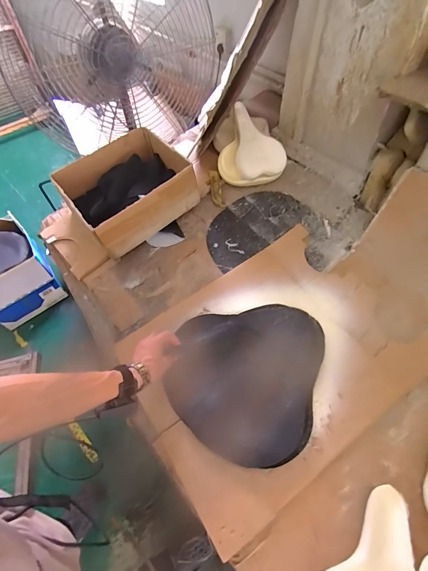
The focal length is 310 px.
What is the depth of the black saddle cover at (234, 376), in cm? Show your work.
Edges: (255, 307), (255, 468)
Real size ≈ 35.8 cm
Size in pixels = 468 − 307 = 161 px
Depth = focal length × real size ÷ size in pixels = 310 × 35.8 ÷ 161 = 68.9 cm
